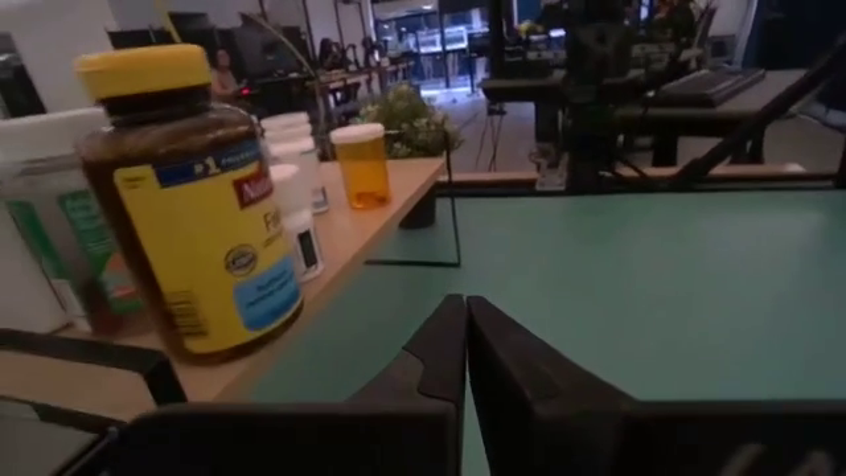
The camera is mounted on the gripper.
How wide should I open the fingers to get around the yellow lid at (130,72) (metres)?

0.016m

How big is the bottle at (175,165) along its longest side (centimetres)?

13.9cm

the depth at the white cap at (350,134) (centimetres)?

35.7cm

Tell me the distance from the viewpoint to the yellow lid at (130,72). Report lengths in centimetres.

15.8cm

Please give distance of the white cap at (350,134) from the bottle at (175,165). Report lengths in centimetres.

20.5cm

